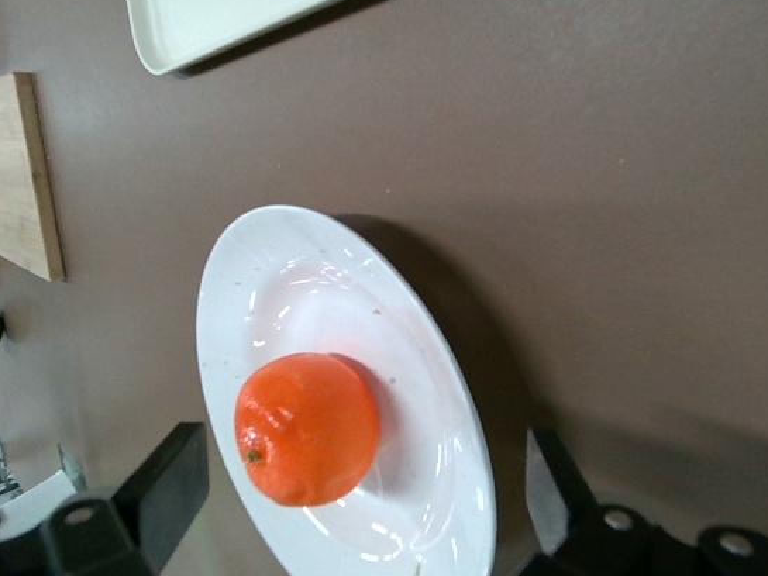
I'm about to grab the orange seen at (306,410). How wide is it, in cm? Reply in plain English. Something like 6.8cm.
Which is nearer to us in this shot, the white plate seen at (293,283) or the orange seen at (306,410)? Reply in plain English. Closer: the orange
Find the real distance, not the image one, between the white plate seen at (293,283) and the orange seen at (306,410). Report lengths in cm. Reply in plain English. About 7.6cm apart.
